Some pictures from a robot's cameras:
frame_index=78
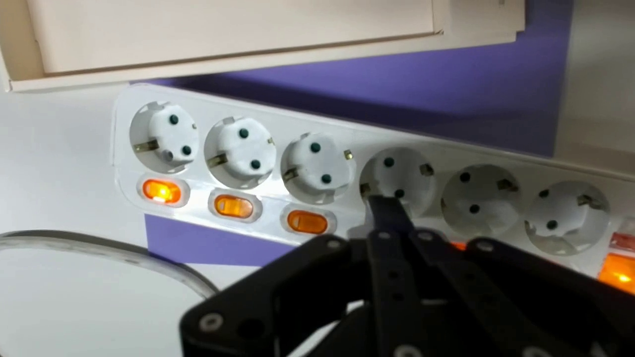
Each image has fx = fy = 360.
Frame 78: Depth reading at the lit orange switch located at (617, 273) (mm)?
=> 185 millimeters
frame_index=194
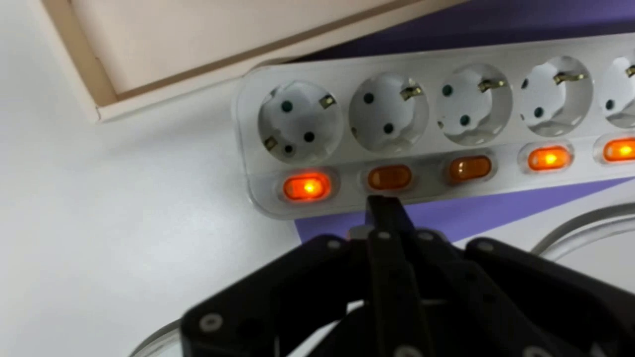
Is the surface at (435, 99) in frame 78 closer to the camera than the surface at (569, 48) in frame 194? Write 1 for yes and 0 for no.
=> 0
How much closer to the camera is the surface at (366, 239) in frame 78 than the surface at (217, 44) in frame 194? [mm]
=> 64 millimeters
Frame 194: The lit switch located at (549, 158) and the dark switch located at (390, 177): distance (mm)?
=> 84 millimeters
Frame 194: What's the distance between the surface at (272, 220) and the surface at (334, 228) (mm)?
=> 38 millimeters
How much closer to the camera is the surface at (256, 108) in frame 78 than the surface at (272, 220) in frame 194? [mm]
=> 31 millimeters
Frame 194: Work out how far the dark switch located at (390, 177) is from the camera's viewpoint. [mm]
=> 181 millimeters
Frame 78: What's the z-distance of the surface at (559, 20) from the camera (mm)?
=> 195 millimeters
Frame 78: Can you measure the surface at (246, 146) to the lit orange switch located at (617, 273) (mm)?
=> 205 millimeters
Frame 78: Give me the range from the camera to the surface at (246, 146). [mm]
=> 208 millimeters
